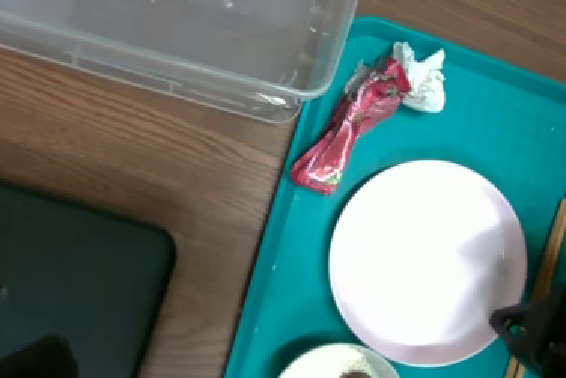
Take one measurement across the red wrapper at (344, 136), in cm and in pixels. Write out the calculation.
Actual span ~ 13.2 cm
Opposite edges: (306, 187), (399, 65)
Span in pixels = sqrt((399 - 306)**2 + (187 - 65)**2) = 153 px
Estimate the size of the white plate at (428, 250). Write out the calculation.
Actual span ~ 19.2 cm
Opposite edges: (428, 160), (428, 365)
Span in pixels = 365 - 160 = 205 px
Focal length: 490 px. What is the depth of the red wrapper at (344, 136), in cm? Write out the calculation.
Depth = focal length * actual span / span in pixels = 490 * 13.2 / 153 = 42.3 cm
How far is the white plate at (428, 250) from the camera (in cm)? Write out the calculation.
Depth = focal length * actual span / span in pixels = 490 * 19.2 / 205 = 45.9 cm
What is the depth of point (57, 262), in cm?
41.6
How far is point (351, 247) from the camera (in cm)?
45.4
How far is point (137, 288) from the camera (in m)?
0.425
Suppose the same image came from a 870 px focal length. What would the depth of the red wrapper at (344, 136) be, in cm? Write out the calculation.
Depth = focal length * actual span / span in pixels = 870 * 13.2 / 153 = 75.1 cm
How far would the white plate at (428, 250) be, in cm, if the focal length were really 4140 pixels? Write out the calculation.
Depth = focal length * actual span / span in pixels = 4140 * 19.2 / 205 = 387.7 cm
